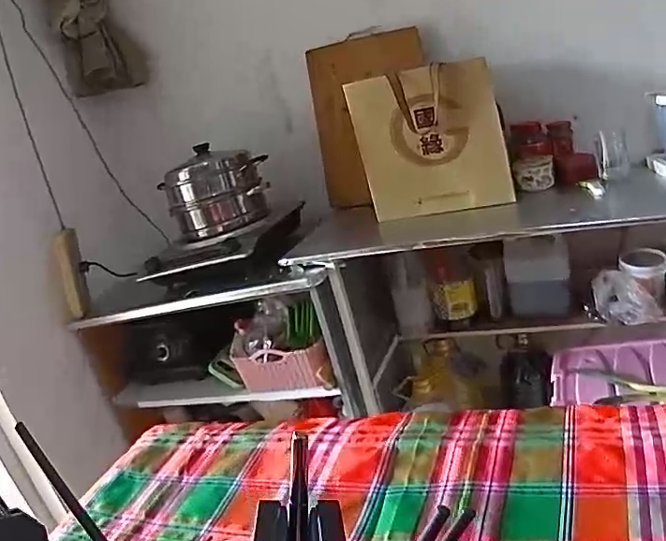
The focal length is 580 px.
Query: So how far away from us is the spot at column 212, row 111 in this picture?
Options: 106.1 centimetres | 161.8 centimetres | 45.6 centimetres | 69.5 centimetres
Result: 161.8 centimetres
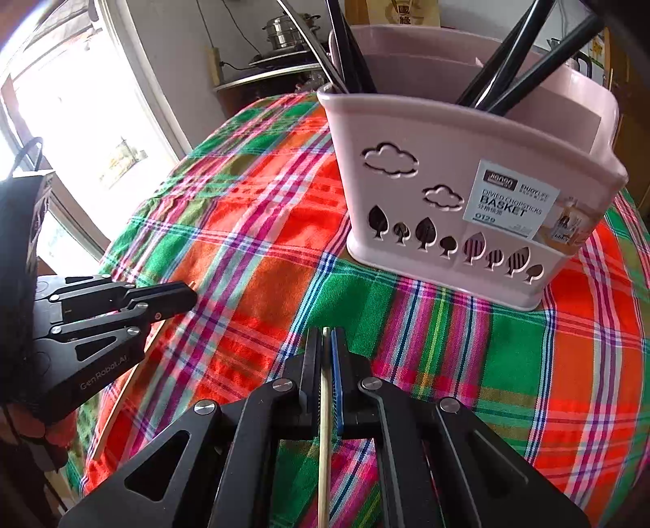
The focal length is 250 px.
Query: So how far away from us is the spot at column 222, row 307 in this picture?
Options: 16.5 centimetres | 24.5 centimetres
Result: 16.5 centimetres
